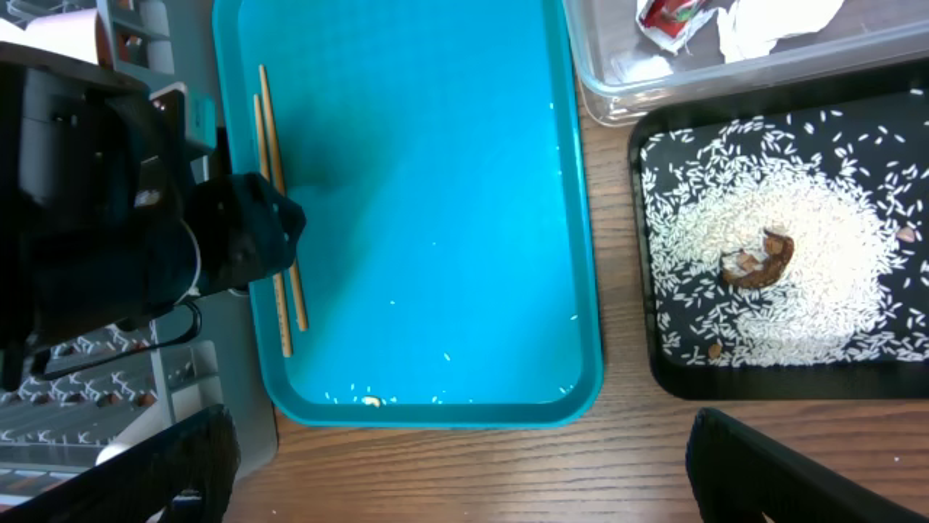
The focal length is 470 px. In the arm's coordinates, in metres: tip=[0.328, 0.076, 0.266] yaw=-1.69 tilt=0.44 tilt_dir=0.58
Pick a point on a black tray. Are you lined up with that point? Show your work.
Black tray: pixel (868, 379)
Spot straight below the gripper: (566, 274)
Gap right in the picture ≈ 0.190 m
Gap up in the picture ≈ -0.059 m
Picture right, in the arm's axes = (cos(yaw), sin(yaw)) = (cos(-1.69), sin(-1.69)) = (-0.119, -0.993)
Picture up, in the arm's axes = (-sin(yaw), cos(yaw)) = (0.993, -0.119)
Move = gap right × picture right + gap up × picture up = 0.190 × (-0.119, -0.993) + (-0.059) × (0.993, -0.119) = (-0.081, -0.182) m
Target = tip + move = (0.328, 0.076) + (-0.081, -0.182) = (0.247, -0.106) m
Distance to move = √((-0.081)² + (-0.182)²) = 0.199 m
Lined up (within 0.02 m)? 0.199 ≥ 0.02, so no
